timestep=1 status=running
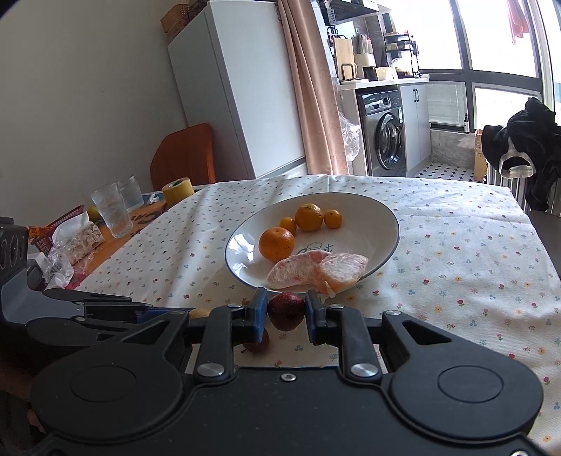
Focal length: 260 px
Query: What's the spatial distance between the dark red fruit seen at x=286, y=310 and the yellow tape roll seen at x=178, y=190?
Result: 57.4 centimeters
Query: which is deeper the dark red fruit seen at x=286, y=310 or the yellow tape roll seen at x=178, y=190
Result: the yellow tape roll
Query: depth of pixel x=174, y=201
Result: 61.4 centimeters
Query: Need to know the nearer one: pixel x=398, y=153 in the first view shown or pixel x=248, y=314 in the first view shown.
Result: pixel x=248, y=314 in the first view shown
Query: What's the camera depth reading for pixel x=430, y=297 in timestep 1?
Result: 22.2 centimeters
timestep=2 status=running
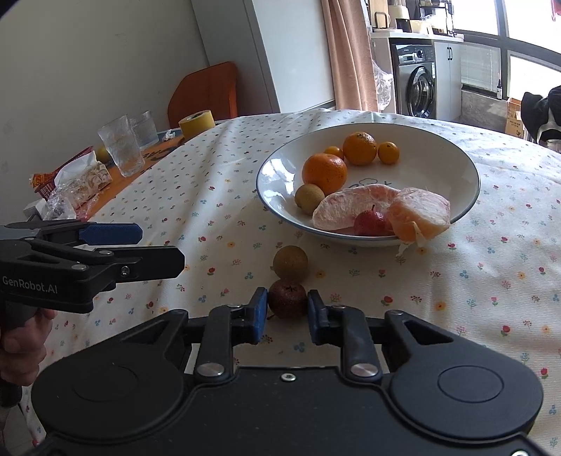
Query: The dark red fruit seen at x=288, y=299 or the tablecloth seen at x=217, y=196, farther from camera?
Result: the tablecloth
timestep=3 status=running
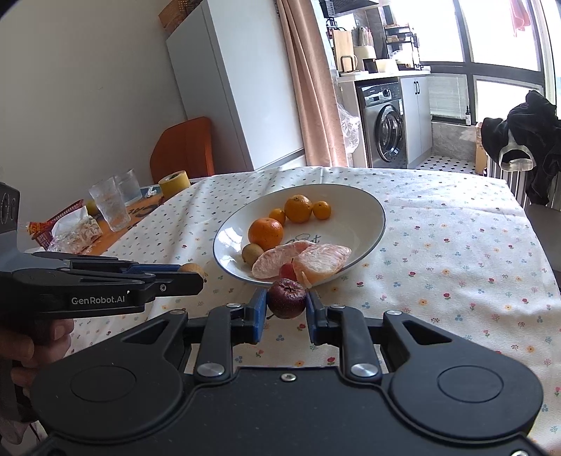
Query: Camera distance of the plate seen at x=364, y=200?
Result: 32.3 centimeters
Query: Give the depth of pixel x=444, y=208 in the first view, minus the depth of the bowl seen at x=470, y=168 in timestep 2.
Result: 16.3 centimeters
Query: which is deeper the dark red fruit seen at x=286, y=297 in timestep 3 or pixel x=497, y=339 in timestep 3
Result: pixel x=497, y=339 in timestep 3
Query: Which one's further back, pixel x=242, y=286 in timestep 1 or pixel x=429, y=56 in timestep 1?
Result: pixel x=429, y=56 in timestep 1
